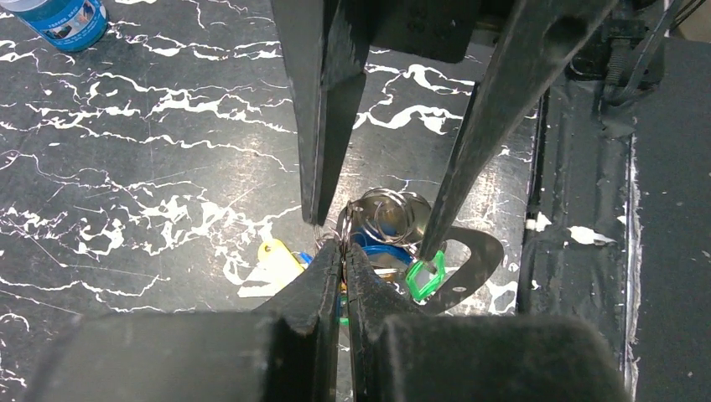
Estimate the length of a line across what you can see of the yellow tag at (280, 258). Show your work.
Physical span ≈ 2.3 cm
Endpoints: (266, 271), (289, 251)
Span in pixels = √((289 − 266)² + (271 − 251)²) = 30 px
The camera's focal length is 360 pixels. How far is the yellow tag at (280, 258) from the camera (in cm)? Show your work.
Depth = focal length × physical span / span in pixels = 360 × 2.3 / 30 = 27.6 cm
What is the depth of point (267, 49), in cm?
33.3
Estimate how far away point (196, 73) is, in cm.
33.5
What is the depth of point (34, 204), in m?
0.31
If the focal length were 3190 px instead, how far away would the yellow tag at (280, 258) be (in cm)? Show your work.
Depth = focal length × physical span / span in pixels = 3190 × 2.3 / 30 = 244.6 cm
